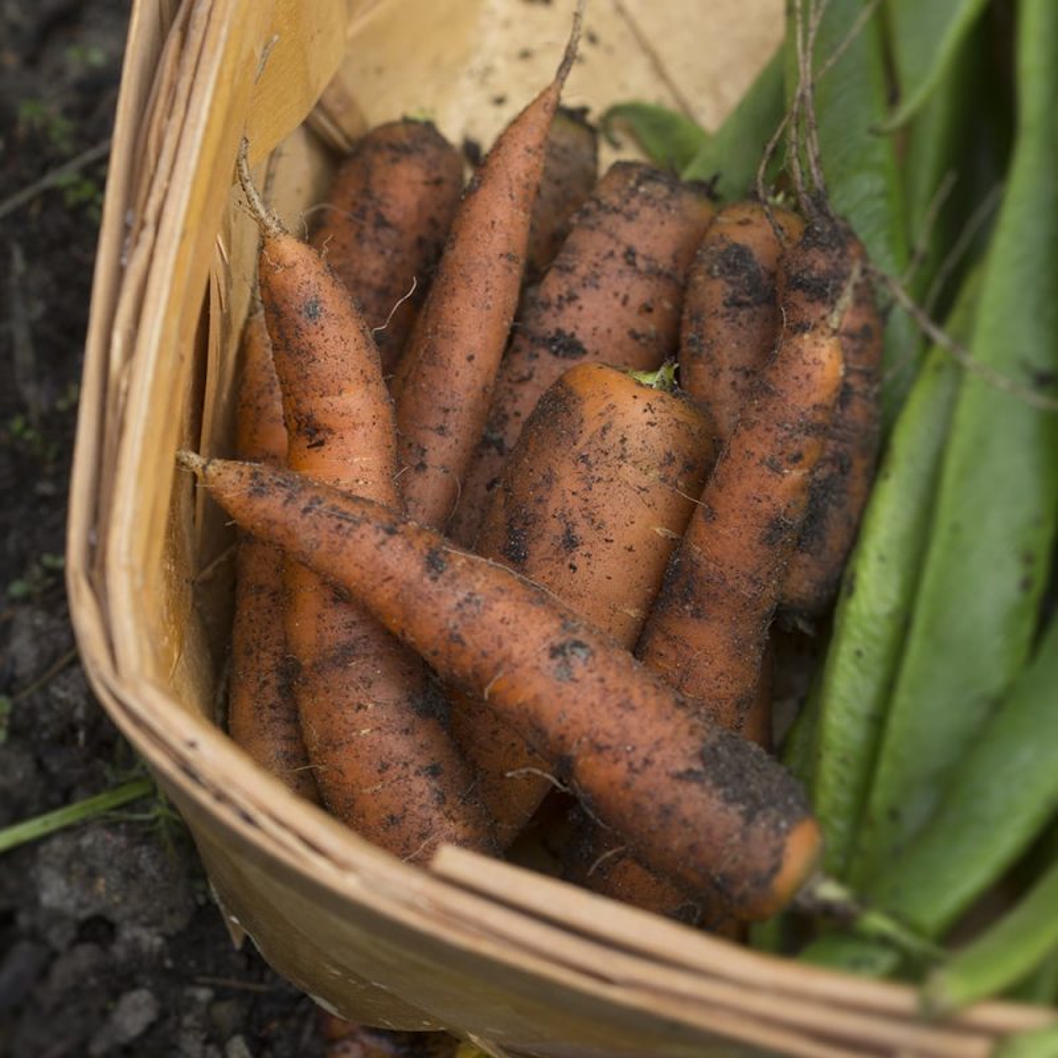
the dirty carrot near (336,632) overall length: 138mm
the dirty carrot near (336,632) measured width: 26mm
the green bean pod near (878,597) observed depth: 353mm
